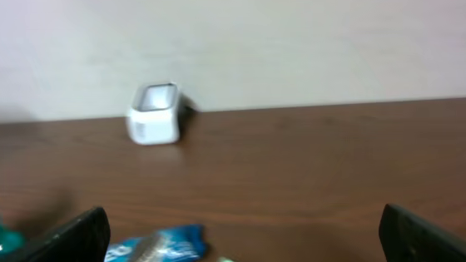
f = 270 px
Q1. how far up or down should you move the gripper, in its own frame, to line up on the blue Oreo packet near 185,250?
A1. Down 151mm.

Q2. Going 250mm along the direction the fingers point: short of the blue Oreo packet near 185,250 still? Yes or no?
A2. No.

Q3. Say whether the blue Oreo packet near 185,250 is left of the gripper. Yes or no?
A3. Yes.

